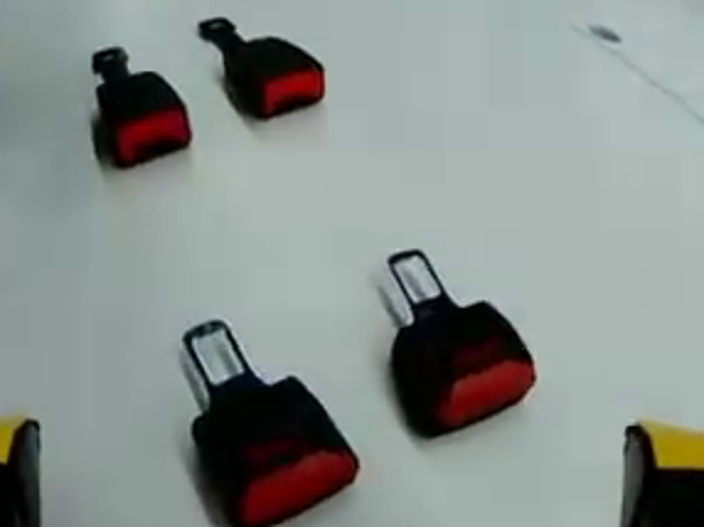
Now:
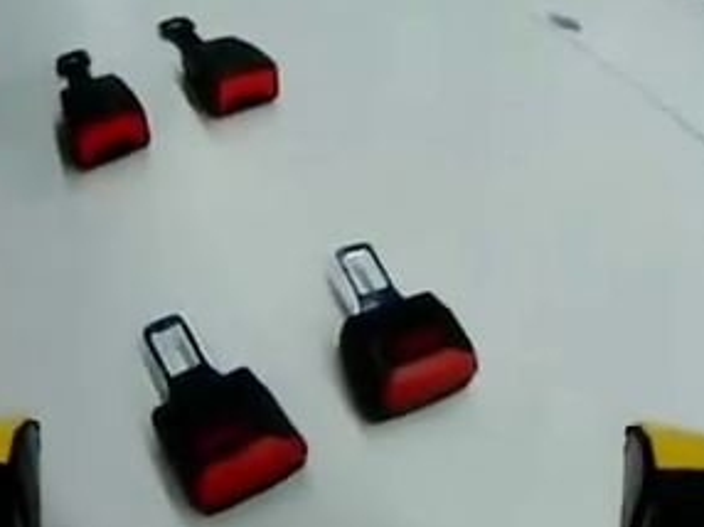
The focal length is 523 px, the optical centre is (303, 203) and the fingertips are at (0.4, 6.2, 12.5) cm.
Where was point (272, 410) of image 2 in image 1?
[322, 422]
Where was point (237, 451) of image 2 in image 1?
[283, 466]
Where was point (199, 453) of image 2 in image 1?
[241, 467]
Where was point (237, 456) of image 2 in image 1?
[283, 471]
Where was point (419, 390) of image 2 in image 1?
[476, 403]
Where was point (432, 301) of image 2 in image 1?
[488, 311]
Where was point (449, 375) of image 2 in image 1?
[507, 388]
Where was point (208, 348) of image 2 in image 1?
[251, 356]
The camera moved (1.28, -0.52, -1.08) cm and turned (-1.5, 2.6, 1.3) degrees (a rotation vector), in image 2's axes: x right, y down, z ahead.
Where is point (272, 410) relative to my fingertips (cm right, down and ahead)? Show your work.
In image 1: (322, 422)
Lens distortion: too large to triangulate
Depth ≈ 18.8 cm
Right of the camera ≈ -1.2 cm
Down from the camera ≈ 7.9 cm
Offset = (right, down, depth) − fingertips = (-1.2, 7.9, 18.8) − (0.4, 6.2, 12.5) = (-1.6, 1.7, 6.3) cm
Is that point where the fingertips would close? no
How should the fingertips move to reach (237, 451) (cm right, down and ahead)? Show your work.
In image 1: (283, 466)
Lens distortion: too large to triangulate
Depth ≈ 17.4 cm
Right of the camera ≈ -2.4 cm
Down from the camera ≈ 9.0 cm
Offset = (right, down, depth) − fingertips = (-2.4, 9.0, 17.4) − (0.4, 6.2, 12.5) = (-2.8, 2.8, 4.9) cm
Is that point where the fingertips would close? no
